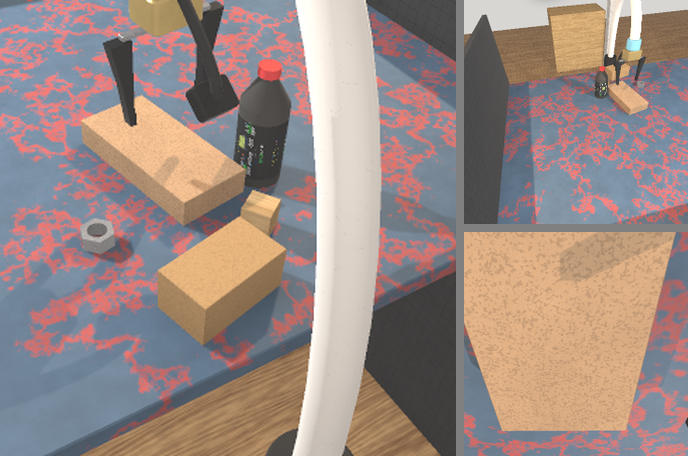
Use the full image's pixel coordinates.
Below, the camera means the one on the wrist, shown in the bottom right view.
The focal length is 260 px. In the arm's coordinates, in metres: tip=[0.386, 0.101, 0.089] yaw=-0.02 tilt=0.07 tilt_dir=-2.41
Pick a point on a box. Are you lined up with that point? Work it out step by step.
Box: at (558, 320)
Spot straight below the gripper: (554, 316)
Error right in the image: about 0.002 m
Error up in the image: about -0.003 m
Image right, in the arm's axes = (cos(yaw), sin(yaw)) = (cos(-0.02), sin(-0.02)) = (1.000, -0.020)
Image up, in the arm's axes = (-sin(yaw), cos(yaw)) = (0.020, 1.000)
Move = error right * image right + error up * image up = 0.002 * (1.000, -0.020) + (-0.003) * (0.020, 1.000) = (0.002, -0.003) m
Goal = tip + move = (0.386, 0.101) + (0.002, -0.003) = (0.388, 0.098) m
Distance to move = sqrt(0.002^2 + (-0.003)^2) = 0.004 m
Lined up (within 0.02 m)? 0.004 < 0.02, so yes
